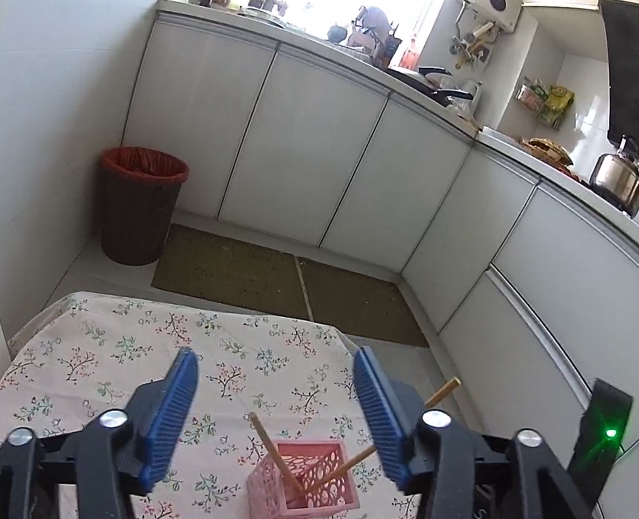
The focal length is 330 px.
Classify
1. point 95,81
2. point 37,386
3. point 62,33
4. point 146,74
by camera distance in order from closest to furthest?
point 37,386, point 62,33, point 95,81, point 146,74

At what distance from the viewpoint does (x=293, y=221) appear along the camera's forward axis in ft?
4.017

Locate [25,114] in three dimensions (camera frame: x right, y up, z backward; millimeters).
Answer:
(-459, 245, -341)

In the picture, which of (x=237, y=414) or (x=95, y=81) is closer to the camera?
(x=237, y=414)

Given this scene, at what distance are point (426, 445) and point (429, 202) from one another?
1.299 m

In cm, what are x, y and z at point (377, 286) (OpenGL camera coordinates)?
(25.3, -11.3, -142.8)

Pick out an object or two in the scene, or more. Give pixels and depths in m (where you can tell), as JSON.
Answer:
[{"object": "floral tablecloth", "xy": [88, 361], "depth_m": 0.333}, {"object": "green light", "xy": [611, 432]}, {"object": "pink perforated holder", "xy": [306, 479]}, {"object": "red liner", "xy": [139, 162], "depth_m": 0.896}, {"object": "kettle", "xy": [617, 177]}]

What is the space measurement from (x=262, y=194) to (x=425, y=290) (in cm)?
71.8

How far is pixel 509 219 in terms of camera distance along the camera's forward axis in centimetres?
94.8

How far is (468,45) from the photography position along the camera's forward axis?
4.478 ft

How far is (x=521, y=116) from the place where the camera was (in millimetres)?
1342

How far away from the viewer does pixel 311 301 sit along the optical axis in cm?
113.3

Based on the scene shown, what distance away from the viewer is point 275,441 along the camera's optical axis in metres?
0.275

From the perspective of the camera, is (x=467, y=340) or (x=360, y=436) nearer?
(x=360, y=436)

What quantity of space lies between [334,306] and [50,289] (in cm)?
90.5

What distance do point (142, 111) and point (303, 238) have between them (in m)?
0.744

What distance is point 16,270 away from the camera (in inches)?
17.54

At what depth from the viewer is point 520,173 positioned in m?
0.927
